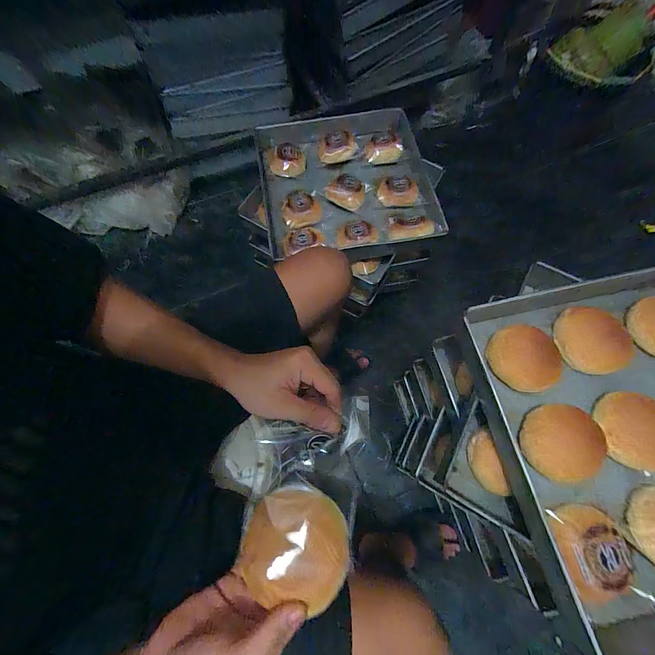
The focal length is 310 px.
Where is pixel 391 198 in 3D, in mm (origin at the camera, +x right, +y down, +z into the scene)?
(159, -323, 778)

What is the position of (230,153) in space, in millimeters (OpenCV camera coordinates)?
(-341, -610, 1096)

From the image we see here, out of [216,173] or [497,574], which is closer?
[497,574]

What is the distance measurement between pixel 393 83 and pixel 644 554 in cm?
126.3

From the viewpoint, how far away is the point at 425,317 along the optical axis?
0.981 metres

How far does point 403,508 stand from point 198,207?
1185 mm

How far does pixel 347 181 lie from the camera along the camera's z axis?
0.770m

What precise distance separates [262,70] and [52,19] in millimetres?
634

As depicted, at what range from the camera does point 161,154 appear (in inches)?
42.64

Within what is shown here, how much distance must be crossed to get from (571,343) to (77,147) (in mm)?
1449

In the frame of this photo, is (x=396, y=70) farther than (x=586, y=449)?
Yes

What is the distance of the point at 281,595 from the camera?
26.3 centimetres

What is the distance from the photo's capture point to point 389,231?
2.440 ft

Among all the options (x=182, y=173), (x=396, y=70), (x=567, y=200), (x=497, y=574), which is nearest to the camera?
(x=497, y=574)

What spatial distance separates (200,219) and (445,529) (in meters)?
1.225

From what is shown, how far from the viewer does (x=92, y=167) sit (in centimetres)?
104.9

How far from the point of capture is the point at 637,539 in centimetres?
37.9

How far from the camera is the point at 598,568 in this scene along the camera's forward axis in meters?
0.354

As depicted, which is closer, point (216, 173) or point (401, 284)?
point (401, 284)

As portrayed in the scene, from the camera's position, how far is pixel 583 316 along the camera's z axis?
47.2 centimetres

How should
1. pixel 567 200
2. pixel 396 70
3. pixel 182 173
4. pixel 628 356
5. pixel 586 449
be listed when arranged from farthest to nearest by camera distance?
pixel 182 173
pixel 396 70
pixel 567 200
pixel 628 356
pixel 586 449

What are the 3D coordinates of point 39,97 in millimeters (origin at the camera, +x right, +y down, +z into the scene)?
(-959, -765, 1039)

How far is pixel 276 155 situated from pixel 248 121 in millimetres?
398
